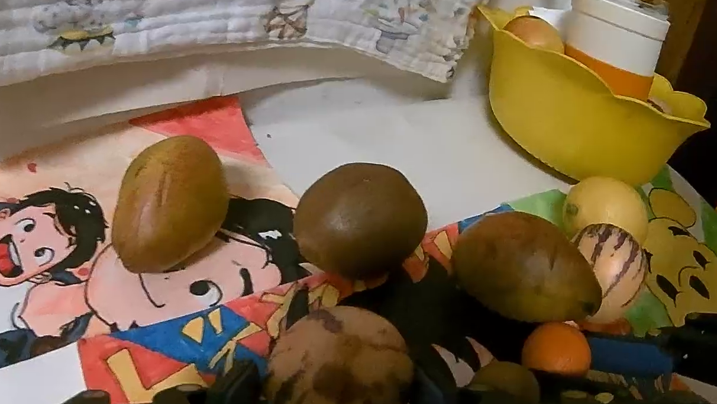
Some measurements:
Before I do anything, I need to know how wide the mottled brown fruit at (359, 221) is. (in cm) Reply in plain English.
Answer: 6.1 cm, roughly.
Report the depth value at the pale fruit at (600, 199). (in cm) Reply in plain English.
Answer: About 22.2 cm from the camera.
